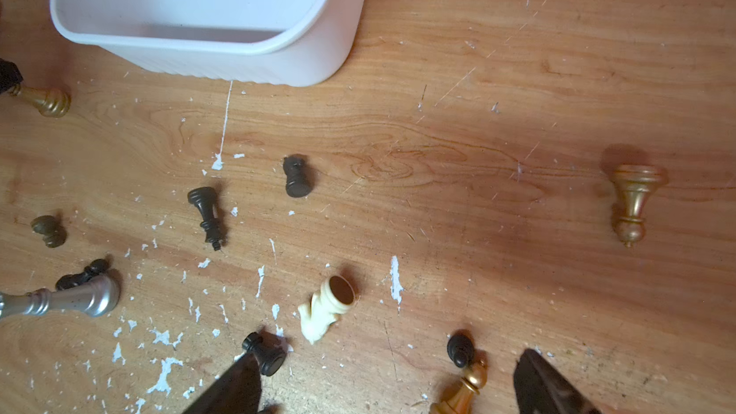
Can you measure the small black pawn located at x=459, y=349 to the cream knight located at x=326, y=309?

8.4 cm.

